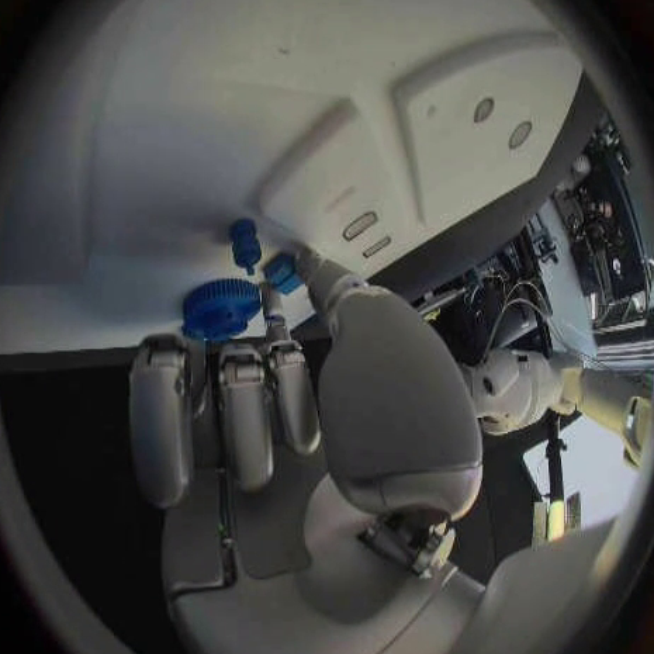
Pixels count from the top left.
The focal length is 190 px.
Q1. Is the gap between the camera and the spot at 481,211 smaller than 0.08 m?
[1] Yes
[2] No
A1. 2

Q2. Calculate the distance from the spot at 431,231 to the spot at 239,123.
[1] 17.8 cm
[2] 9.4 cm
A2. 1

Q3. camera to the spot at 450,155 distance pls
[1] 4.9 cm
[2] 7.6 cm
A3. 2

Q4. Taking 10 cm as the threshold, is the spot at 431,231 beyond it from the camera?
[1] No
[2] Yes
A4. 2

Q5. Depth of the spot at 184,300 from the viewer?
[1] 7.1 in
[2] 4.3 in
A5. 2

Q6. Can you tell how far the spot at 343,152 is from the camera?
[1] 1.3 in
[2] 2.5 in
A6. 2

